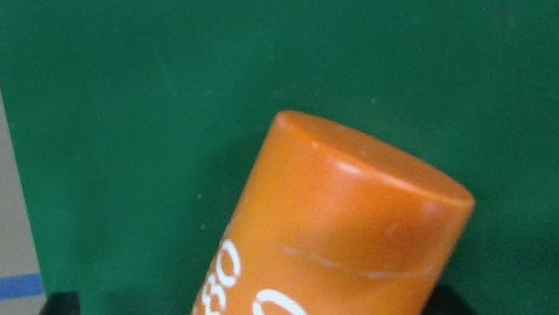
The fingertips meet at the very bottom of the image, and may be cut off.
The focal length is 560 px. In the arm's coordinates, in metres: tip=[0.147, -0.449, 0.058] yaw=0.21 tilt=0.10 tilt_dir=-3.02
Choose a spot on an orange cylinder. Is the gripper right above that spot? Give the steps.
Orange cylinder: pixel (344, 232)
Where the gripper would land: (247, 302)
Gap right in the image ≈ 0.022 m
Gap up in the image ≈ 0.035 m
Image right, in the arm's axes = (cos(yaw), sin(yaw)) = (cos(0.21), sin(0.21)) = (0.978, 0.208)
Image up, in the arm's axes = (-sin(yaw), cos(yaw)) = (-0.208, 0.978)
Move = gap right * image right + gap up * image up = 0.022 * (0.978, 0.208) + 0.035 * (-0.208, 0.978) = (0.014, 0.039) m
New position = tip + move = (0.147, -0.449) + (0.014, 0.039) = (0.161, -0.410) m
Length of the move = sqrt(0.014^2 + 0.039^2) = 0.041 m
Lined up (within 0.02 m)? 0.041 >= 0.02, so no
